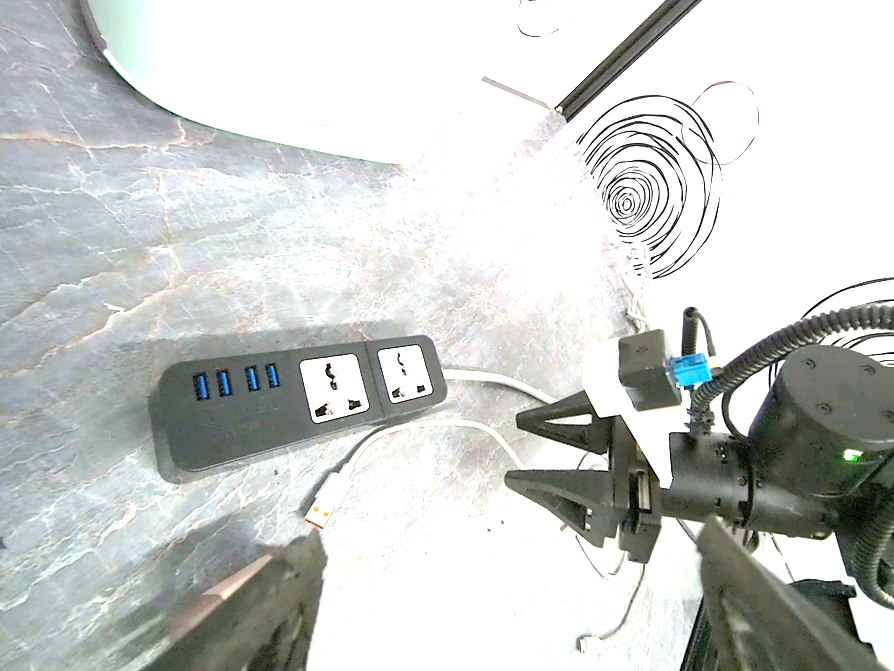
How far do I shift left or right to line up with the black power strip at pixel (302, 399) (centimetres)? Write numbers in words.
left eleven centimetres
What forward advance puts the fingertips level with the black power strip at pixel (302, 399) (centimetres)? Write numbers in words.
twelve centimetres
